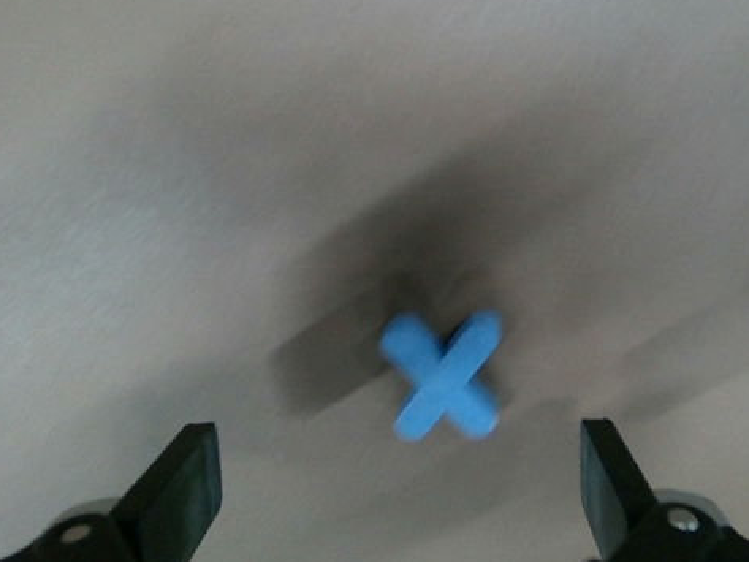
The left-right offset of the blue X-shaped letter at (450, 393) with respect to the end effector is 0.013 meters to the right.
